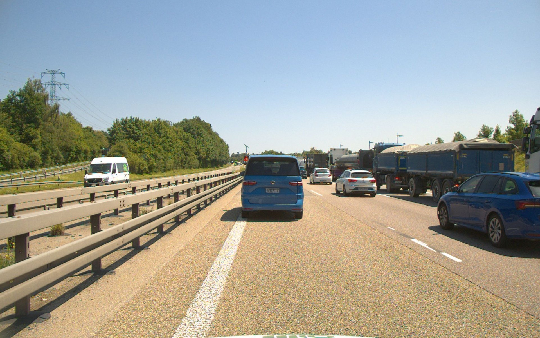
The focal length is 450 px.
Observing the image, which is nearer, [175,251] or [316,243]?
[175,251]

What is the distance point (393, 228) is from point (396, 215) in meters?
3.39

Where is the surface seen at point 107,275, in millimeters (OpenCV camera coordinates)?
(-2357, 1470, 6407)

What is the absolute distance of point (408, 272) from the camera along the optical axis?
670cm

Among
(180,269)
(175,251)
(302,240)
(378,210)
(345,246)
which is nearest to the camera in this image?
(180,269)

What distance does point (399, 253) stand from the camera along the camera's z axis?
27.0 feet

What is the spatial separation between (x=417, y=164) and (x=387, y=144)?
896 centimetres

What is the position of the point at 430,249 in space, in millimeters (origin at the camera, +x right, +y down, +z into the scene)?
(2977, 1519, 8671)

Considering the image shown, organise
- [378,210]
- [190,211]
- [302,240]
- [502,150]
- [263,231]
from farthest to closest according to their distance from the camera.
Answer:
[502,150]
[378,210]
[190,211]
[263,231]
[302,240]

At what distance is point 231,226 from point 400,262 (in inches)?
210

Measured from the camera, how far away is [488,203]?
9.55 metres

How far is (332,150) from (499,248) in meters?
50.7

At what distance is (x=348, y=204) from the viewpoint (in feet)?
63.7

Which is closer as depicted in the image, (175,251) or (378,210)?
(175,251)

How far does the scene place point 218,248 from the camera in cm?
872

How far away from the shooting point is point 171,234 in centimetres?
1034

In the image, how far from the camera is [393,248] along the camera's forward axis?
28.8ft

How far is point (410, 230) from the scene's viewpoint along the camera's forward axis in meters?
11.4

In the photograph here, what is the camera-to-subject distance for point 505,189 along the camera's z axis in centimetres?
896

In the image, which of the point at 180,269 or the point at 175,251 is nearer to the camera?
the point at 180,269

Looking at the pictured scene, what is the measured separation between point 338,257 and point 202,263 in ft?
7.77

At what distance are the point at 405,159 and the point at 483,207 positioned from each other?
18.8 m

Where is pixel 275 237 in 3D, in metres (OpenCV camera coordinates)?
(0.03, 1.51, 10.13)
